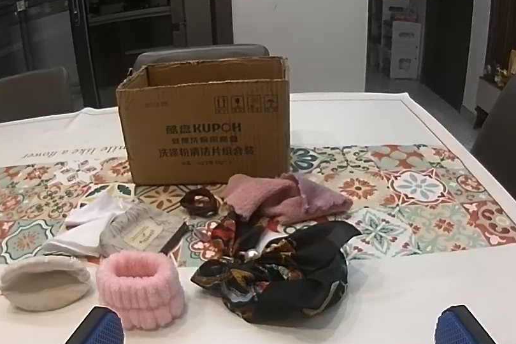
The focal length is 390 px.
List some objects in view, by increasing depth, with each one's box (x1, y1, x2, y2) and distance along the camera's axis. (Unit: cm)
pink cloth: [96, 250, 185, 330], 32.4 cm
beige cloth pouch: [0, 255, 92, 312], 35.3 cm
black patterned scarf: [192, 212, 361, 324], 36.9 cm
white cloth: [42, 191, 134, 257], 45.9 cm
pink cloth: [224, 174, 352, 224], 48.9 cm
cardboard box: [117, 57, 290, 185], 50.8 cm
dark brown hair tie: [180, 187, 219, 217], 52.6 cm
gray chair: [133, 44, 269, 71], 96.6 cm

